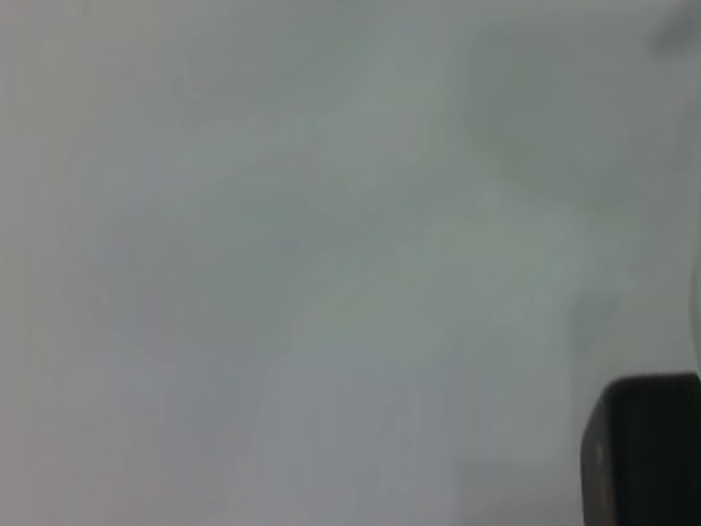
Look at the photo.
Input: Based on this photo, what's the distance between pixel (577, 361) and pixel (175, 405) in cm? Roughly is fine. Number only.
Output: 12
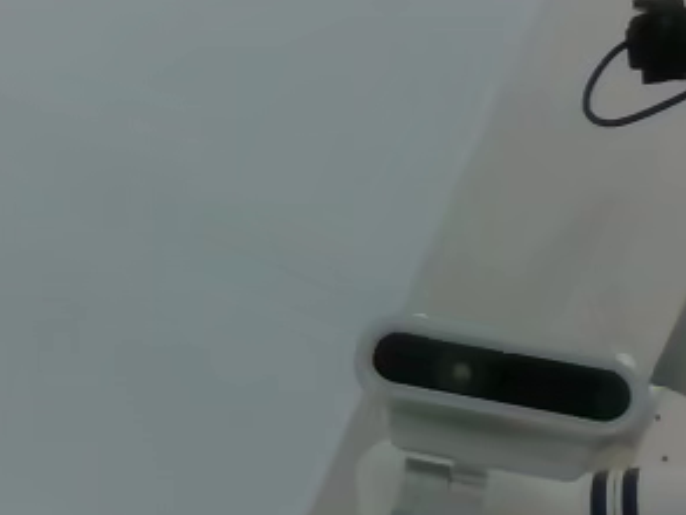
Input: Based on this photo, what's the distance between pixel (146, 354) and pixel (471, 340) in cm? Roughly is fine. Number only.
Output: 33
